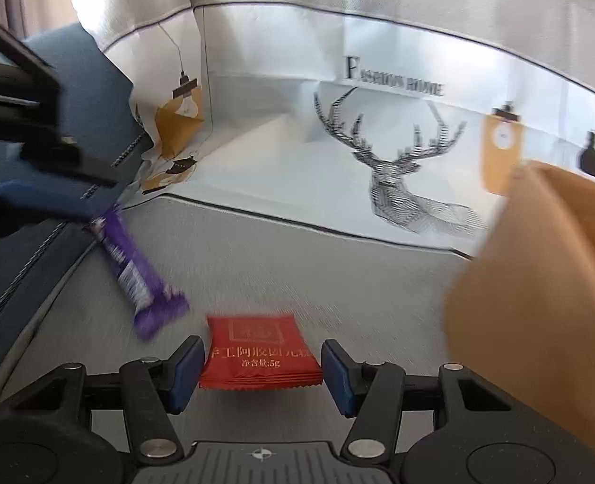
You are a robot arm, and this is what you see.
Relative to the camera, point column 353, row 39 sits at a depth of 35.9 cm.
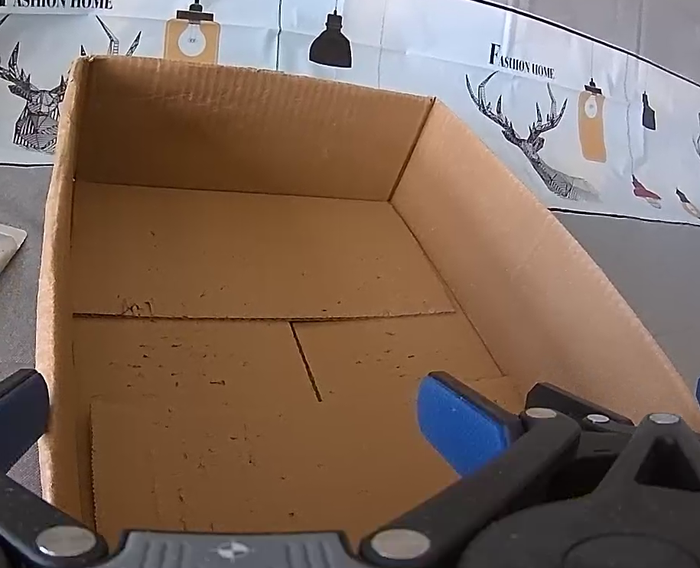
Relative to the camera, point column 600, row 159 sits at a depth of 82.4 cm.
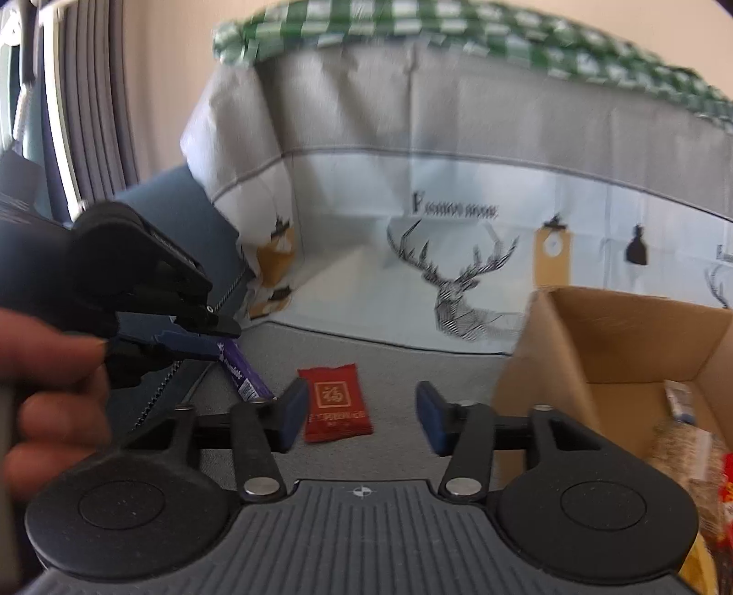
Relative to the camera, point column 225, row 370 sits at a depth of 30.9 cm.
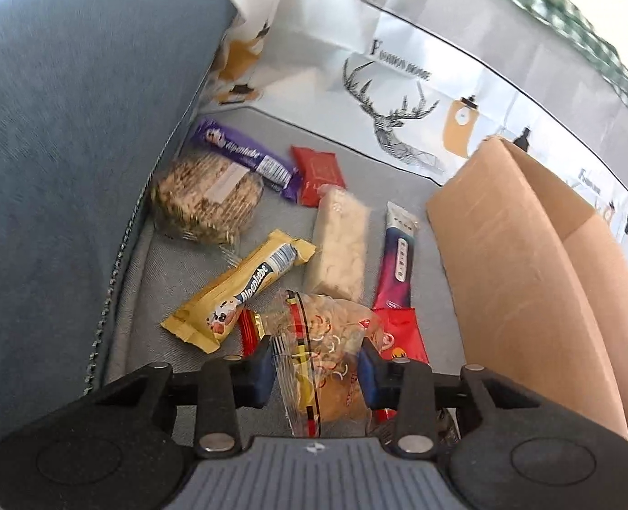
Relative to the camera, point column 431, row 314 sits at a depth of 29.7 cm.
